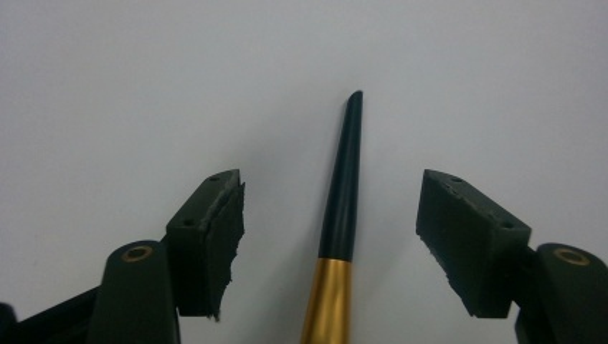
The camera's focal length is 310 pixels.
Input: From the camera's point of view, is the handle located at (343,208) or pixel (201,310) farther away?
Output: the handle located at (343,208)
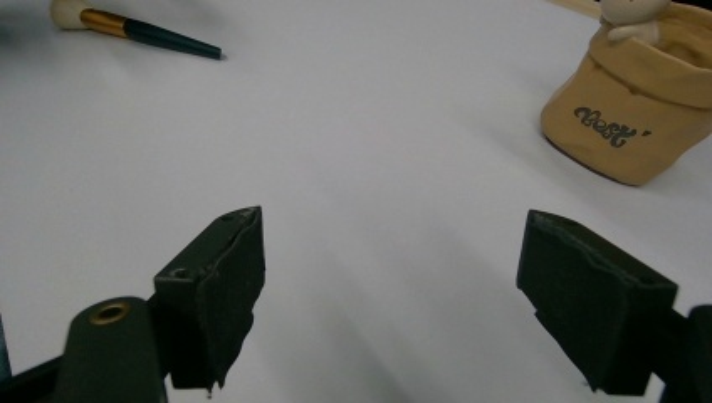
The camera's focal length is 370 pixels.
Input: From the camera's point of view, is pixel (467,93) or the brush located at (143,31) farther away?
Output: the brush located at (143,31)
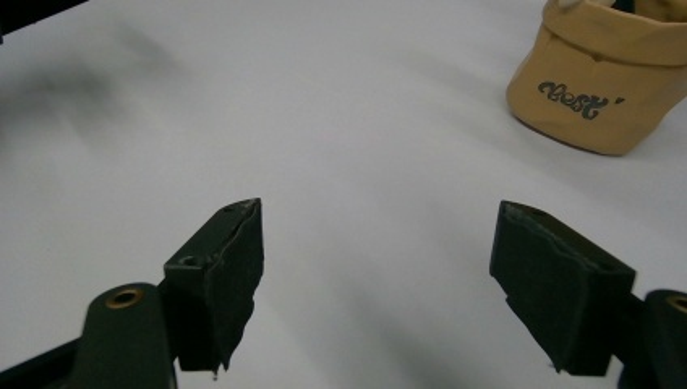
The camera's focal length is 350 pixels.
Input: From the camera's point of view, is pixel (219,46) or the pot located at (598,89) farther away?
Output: pixel (219,46)
